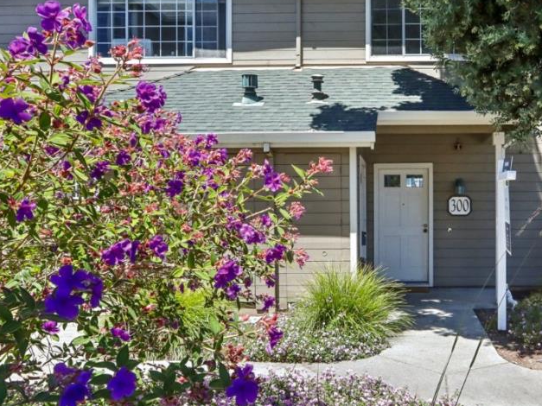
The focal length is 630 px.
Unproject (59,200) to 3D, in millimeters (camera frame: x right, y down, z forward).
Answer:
(-946, -11, 3140)

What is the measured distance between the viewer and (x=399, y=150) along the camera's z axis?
11358 mm

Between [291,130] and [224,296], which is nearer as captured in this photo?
[224,296]

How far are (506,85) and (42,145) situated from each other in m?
5.83

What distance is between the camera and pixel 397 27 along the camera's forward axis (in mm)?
11478

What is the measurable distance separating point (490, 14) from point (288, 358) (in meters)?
4.67

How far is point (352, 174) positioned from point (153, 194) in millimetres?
6092

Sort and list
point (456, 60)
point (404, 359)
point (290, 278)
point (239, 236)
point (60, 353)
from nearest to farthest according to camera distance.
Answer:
point (60, 353) → point (239, 236) → point (404, 359) → point (456, 60) → point (290, 278)

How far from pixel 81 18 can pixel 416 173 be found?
9066 mm

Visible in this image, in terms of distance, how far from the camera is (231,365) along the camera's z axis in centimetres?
309

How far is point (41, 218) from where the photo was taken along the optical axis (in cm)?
296

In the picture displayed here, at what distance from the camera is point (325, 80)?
11.3 m

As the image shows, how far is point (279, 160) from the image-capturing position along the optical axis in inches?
380

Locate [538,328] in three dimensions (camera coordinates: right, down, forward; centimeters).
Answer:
(336, 159, 744)

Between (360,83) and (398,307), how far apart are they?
411 centimetres

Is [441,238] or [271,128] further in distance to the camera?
[441,238]

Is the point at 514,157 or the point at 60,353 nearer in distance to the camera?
the point at 60,353

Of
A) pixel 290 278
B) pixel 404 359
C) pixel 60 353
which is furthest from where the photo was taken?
pixel 290 278

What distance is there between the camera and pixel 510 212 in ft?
35.2

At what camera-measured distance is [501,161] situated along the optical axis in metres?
7.89

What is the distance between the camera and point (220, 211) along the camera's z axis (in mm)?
3761

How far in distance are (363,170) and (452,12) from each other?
3.72 metres

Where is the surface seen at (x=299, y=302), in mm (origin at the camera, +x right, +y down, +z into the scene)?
(405, 1295, 8240)
